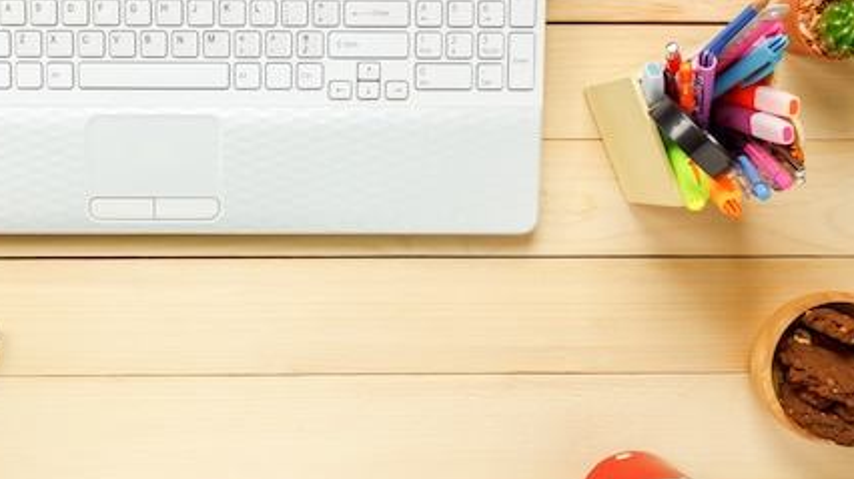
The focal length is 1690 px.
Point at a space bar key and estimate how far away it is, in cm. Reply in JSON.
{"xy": [153, 77], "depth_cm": 101.3}
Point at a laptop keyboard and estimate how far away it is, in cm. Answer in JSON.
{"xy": [245, 3], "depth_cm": 101.2}
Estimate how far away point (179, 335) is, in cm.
104.5
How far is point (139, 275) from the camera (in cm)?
104.3
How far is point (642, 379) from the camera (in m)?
1.054
